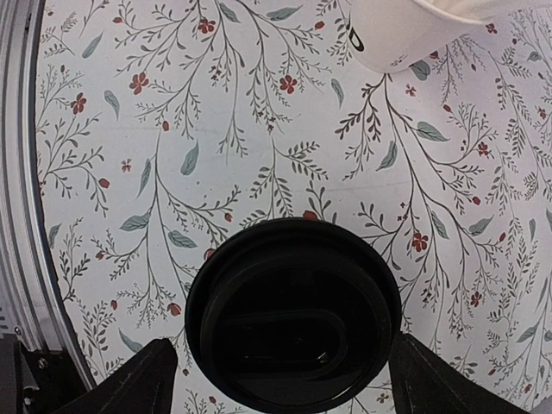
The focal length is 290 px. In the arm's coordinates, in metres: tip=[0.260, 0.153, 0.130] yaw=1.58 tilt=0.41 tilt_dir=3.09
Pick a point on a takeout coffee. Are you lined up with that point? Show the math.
Takeout coffee: pixel (293, 315)
Going straight down, the gripper lands at: (280, 348)
Offset right in the picture ≈ 0.004 m
Offset up in the picture ≈ 0.014 m
Picture right, in the arm's axes = (cos(yaw), sin(yaw)) = (cos(1.58), sin(1.58)) = (-0.009, 1.000)
Picture up, in the arm's axes = (-sin(yaw), cos(yaw)) = (-1.000, -0.009)
Move = offset right × picture right + offset up × picture up = 0.004 × (-0.009, 1.000) + 0.014 × (-1.000, -0.009) = (-0.014, 0.004) m
Target = tip + move = (0.260, 0.153) + (-0.014, 0.004) = (0.246, 0.157) m
Length of the move = √((-0.014)² + 0.004²) = 0.015 m
Lined up (within 0.02 m)? 0.015 < 0.02, so yes
